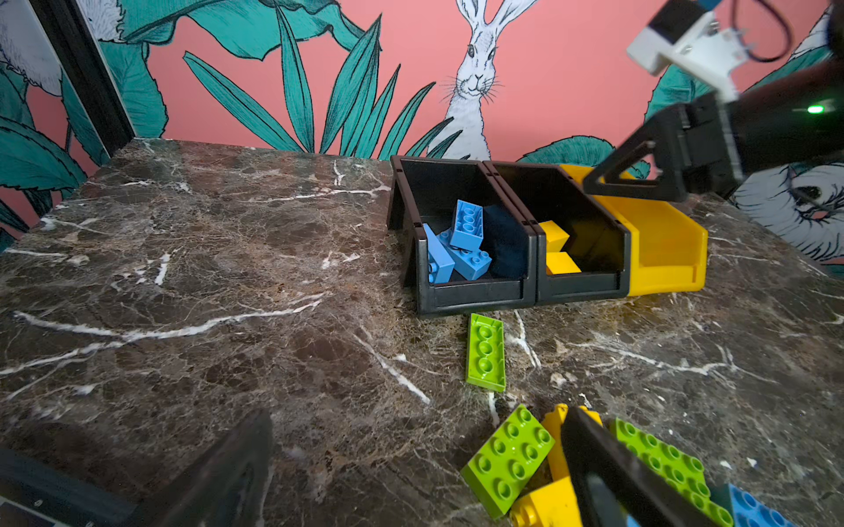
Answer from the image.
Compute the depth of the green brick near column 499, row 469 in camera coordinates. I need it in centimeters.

19.4 centimeters

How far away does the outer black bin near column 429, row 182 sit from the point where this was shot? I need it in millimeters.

375 millimeters

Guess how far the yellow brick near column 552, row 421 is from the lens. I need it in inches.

8.7 inches

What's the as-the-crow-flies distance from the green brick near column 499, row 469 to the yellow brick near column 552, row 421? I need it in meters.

0.057 meters

